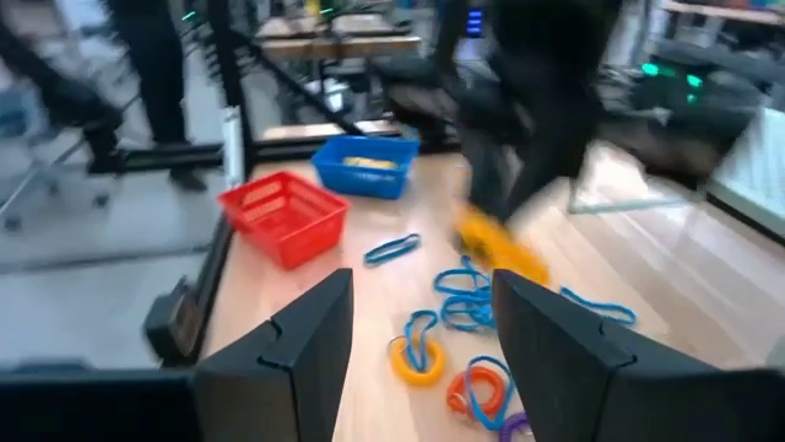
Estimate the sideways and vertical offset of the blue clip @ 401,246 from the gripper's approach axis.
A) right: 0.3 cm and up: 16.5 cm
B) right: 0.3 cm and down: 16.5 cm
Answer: B)
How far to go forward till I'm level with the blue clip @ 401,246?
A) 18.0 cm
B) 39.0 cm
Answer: B)
